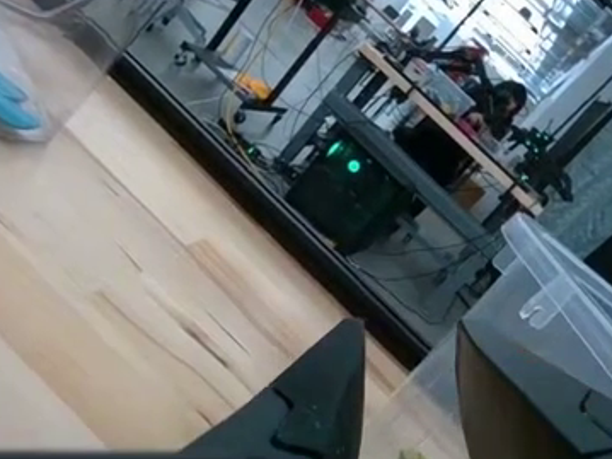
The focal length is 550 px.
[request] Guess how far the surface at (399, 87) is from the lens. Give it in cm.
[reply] Around 294 cm
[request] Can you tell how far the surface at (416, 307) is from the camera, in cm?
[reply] Around 303 cm
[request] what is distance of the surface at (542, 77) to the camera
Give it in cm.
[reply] Around 350 cm
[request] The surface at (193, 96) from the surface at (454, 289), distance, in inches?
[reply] Around 73 in
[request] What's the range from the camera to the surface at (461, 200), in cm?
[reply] Around 323 cm
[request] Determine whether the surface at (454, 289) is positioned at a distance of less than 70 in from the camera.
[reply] No
